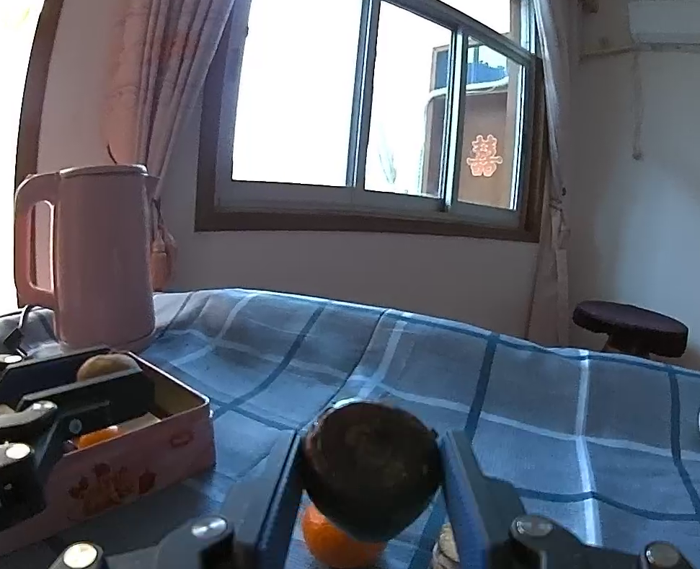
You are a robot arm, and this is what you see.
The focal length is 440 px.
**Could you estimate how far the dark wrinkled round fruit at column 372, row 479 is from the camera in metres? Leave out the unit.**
0.10

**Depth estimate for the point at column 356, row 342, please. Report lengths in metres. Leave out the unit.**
0.48

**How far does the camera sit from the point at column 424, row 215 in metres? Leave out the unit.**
1.84

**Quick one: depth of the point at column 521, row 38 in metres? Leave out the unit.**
2.17

